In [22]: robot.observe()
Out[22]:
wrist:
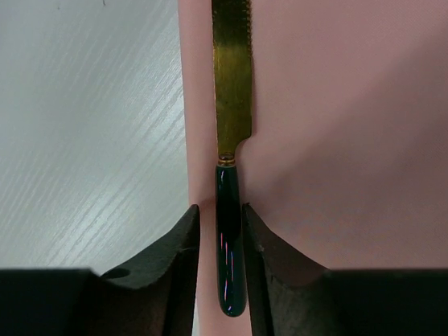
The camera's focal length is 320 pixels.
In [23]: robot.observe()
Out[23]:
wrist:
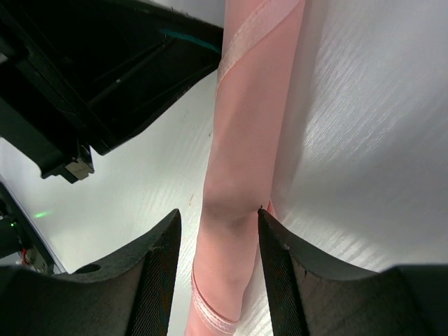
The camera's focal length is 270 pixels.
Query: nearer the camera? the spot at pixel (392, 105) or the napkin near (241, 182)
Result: the spot at pixel (392, 105)
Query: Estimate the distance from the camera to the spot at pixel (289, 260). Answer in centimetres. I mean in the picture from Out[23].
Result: 8.0 cm
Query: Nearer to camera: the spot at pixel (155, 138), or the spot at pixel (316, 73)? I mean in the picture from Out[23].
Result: the spot at pixel (316, 73)
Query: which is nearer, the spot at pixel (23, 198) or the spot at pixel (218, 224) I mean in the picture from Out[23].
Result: the spot at pixel (218, 224)
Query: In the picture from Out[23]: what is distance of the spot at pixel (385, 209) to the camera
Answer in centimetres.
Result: 12.9 cm
